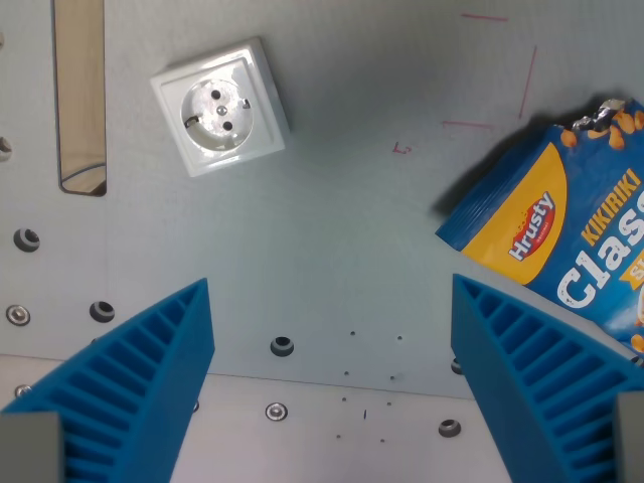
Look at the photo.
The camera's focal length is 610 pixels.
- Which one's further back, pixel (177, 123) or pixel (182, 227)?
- pixel (182, 227)
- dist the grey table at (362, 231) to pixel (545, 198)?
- roughly 0.123 m
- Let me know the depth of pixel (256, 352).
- roughly 0.475 m
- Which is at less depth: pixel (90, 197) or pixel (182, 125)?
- pixel (182, 125)
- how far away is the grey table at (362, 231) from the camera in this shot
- roughly 0.436 m
